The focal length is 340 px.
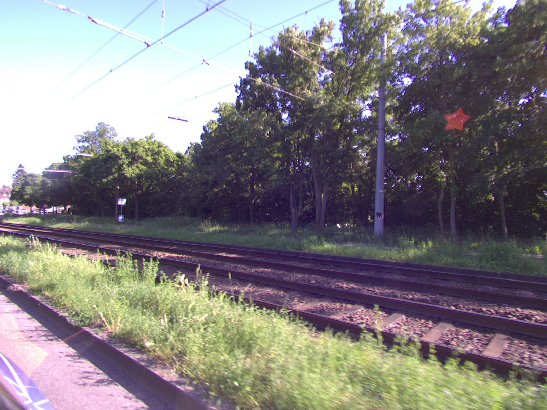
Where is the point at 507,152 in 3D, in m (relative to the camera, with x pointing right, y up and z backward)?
(9.90, 2.15, -14.15)

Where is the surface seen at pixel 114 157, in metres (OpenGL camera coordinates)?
(-19.86, 5.77, -43.16)

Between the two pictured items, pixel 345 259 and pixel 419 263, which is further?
pixel 345 259

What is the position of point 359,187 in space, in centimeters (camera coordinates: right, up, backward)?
(745, 147, -2920)

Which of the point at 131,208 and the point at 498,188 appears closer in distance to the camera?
the point at 498,188

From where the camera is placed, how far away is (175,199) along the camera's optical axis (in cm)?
4566

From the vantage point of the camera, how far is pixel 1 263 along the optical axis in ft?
25.9

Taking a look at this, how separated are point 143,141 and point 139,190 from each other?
6.96 m

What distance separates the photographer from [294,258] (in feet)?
34.7

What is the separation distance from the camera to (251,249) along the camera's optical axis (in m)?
13.1

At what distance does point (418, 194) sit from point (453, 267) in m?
20.2

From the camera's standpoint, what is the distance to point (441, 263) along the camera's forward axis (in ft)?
28.5

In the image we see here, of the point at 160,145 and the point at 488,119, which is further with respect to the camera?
the point at 160,145

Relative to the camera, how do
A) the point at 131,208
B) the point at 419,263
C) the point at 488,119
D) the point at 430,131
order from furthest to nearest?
1. the point at 131,208
2. the point at 430,131
3. the point at 488,119
4. the point at 419,263

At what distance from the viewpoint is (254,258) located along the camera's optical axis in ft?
38.5

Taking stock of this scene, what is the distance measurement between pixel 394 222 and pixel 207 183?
20410mm

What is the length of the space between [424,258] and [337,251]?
2.71 m

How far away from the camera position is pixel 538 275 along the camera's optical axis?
23.7 feet

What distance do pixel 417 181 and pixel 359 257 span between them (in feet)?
53.2

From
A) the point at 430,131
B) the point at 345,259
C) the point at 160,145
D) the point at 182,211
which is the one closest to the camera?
the point at 345,259

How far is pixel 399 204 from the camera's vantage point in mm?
27162

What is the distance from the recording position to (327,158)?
67.5 ft

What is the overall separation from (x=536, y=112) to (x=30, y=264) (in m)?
17.9
